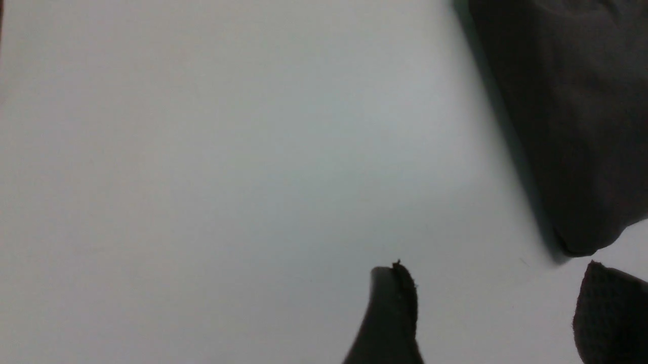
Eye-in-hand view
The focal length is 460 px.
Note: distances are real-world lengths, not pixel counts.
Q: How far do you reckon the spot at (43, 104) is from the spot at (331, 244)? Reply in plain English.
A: In the real scene, the spot at (43, 104) and the spot at (331, 244) are separated by 7.5 in, point to point.
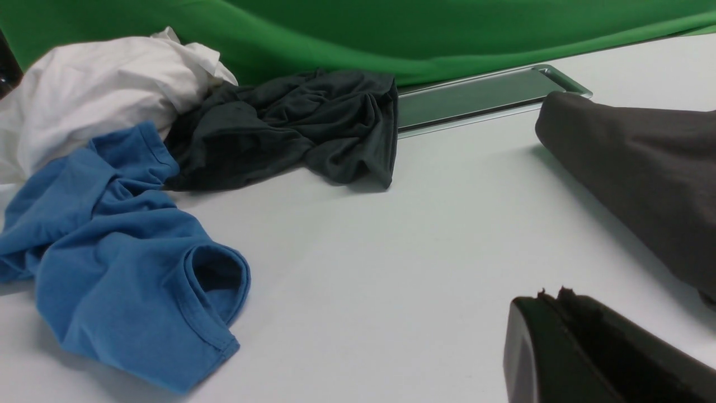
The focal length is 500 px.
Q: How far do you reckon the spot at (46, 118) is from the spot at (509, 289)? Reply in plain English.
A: In the real scene, the spot at (46, 118) and the spot at (509, 289) are separated by 17.0 in, point to point.
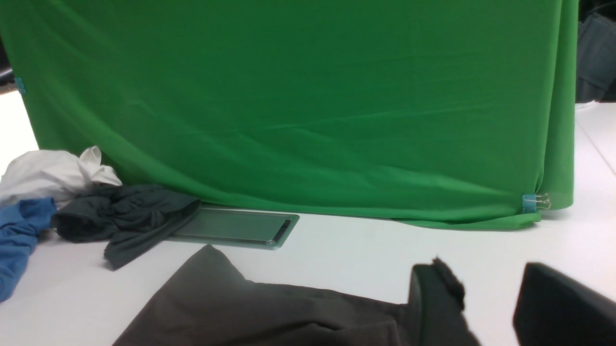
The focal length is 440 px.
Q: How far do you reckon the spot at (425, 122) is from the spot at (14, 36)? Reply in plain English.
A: In the real scene, the spot at (425, 122) and the spot at (14, 36) are separated by 31.5 in, point to point.
